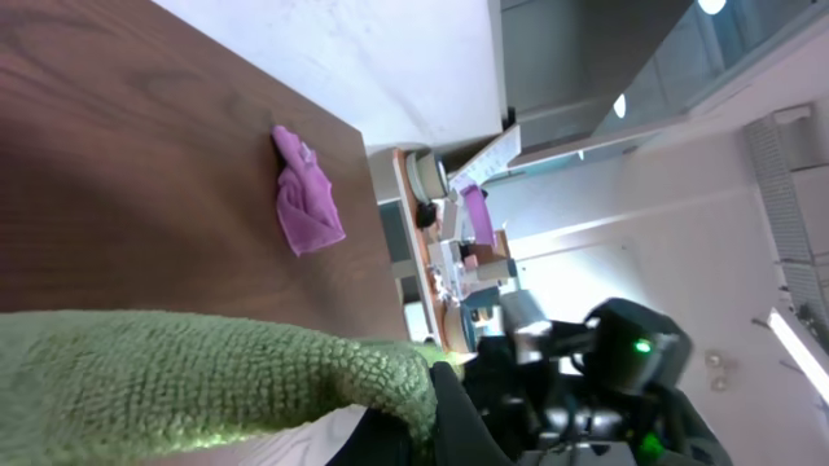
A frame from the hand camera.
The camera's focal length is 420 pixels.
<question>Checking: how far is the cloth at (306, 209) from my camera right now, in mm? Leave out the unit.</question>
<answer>616</answer>
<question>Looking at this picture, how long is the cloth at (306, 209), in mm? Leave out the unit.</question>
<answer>188</answer>
